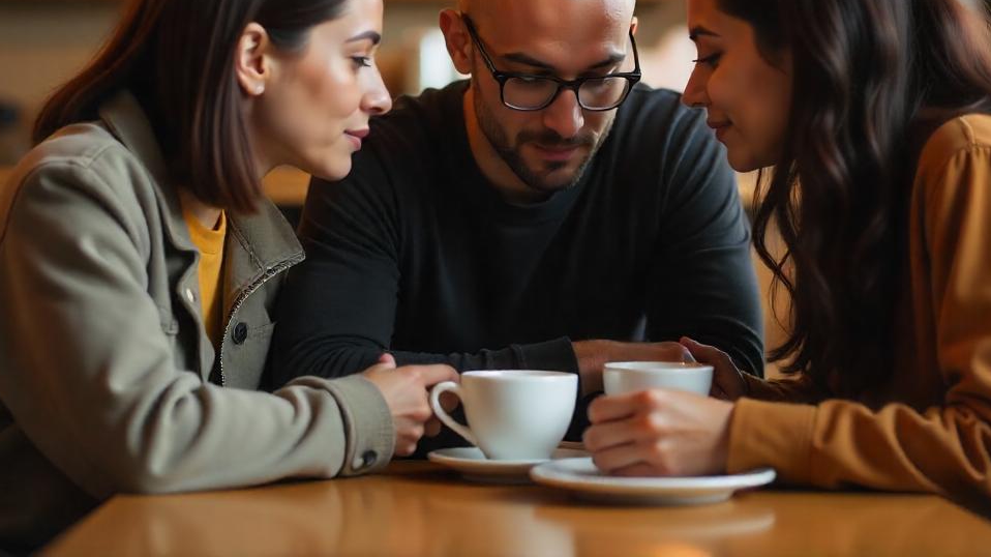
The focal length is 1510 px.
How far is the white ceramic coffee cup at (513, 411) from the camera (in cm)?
127.6
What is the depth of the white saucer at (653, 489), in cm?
111.8
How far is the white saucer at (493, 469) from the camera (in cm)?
126.7
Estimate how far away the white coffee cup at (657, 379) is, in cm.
125.8
